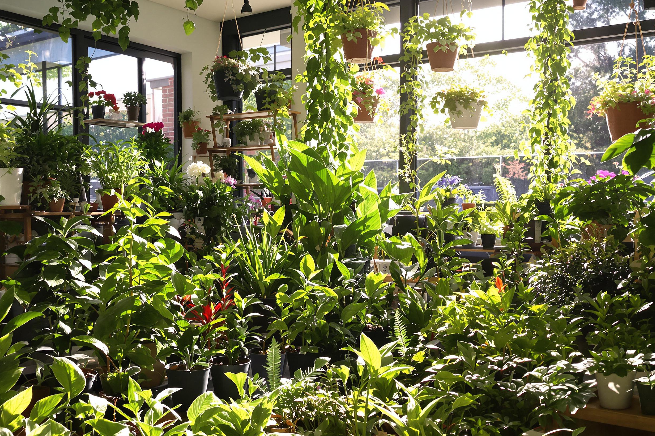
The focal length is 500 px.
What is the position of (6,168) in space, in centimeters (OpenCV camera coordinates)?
(-199, -31, 307)

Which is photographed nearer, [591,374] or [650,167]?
[591,374]

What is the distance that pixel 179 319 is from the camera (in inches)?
51.5

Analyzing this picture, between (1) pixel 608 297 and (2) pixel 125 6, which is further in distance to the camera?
(2) pixel 125 6

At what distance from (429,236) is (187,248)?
2.28 metres

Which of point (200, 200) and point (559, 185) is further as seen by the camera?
point (200, 200)

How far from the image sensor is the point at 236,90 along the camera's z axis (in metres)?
4.66

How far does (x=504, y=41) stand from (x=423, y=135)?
3.67ft

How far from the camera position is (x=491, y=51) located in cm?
441

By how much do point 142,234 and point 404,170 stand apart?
3139 millimetres

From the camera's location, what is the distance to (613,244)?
1427 mm

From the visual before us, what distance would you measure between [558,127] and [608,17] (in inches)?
75.2

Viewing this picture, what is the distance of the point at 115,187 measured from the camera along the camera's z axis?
3.83 metres

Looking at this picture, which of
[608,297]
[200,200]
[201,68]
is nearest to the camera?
[608,297]

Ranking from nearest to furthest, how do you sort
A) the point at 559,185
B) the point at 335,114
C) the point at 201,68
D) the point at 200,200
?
the point at 335,114 → the point at 559,185 → the point at 200,200 → the point at 201,68

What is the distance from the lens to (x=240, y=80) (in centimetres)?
472

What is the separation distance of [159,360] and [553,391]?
38.0 inches

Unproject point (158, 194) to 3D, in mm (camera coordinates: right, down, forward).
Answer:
(-1258, -175, 3694)

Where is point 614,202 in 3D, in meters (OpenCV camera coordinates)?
(0.81, -0.04, 1.40)

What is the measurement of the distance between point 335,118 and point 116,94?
15.2 ft

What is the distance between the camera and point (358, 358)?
91 cm

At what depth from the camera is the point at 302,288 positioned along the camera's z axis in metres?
1.47

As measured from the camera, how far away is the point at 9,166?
3077mm
